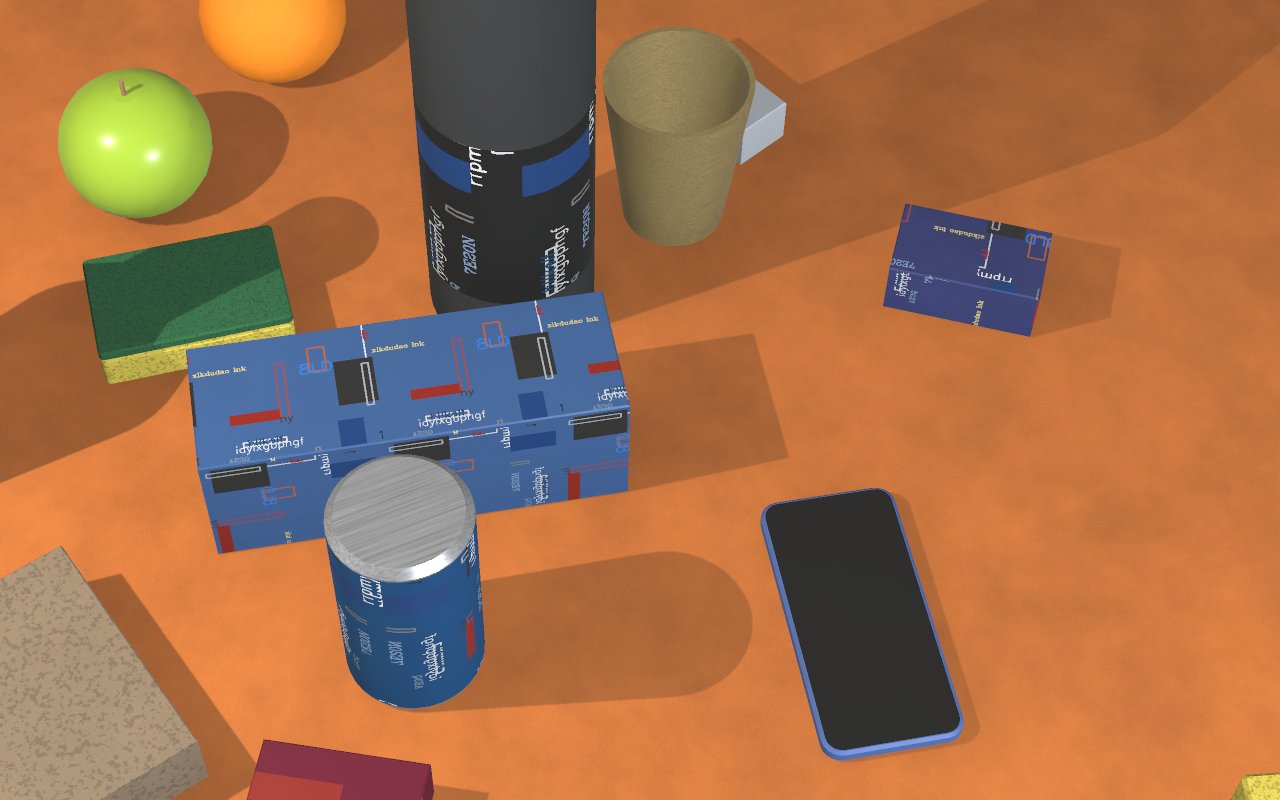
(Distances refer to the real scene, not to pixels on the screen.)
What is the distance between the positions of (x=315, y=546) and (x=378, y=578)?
156 mm

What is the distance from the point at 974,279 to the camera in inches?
45.89

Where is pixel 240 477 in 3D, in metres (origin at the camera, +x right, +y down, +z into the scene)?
(-0.188, 0.036, 1.046)

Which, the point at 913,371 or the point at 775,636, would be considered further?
the point at 913,371

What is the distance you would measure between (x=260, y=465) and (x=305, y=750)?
0.136m

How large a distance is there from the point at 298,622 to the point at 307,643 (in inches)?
0.50

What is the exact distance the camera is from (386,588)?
955mm

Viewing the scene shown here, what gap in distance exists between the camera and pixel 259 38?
1.229 m

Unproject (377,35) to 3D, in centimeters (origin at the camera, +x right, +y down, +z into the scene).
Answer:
(-15.4, -21.4, 130.7)

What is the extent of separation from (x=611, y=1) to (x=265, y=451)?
1.375ft

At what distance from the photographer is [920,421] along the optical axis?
1.151m

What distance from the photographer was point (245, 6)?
4.017ft

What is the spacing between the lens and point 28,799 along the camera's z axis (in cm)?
97.6

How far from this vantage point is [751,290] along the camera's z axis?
1.200 meters

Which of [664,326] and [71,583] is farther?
[664,326]

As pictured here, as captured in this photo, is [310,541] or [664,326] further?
[664,326]

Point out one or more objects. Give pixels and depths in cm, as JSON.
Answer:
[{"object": "cup", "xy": [676, 98], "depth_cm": 120.8}, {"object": "sponge", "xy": [185, 300], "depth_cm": 115.3}]

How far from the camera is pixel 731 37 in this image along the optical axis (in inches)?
51.68
